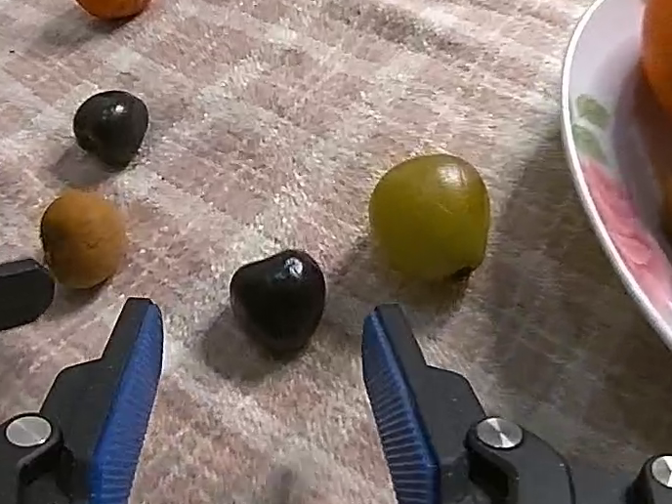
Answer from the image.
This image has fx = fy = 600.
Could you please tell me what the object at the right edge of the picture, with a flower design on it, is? A floral plate or dish
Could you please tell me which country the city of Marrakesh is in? Marrakesh is in Morocco.
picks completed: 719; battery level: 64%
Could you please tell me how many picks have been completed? 719 picks
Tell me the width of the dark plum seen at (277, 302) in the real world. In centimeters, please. About 2.3 cm
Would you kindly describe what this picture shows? A gripper with blue-lined jaws is reaching over a pinkish checked cloth on which small dark, brown, green and orange fruit-like objects lie, with a floral dish at the right.
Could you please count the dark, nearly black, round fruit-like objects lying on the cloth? There are two of them.
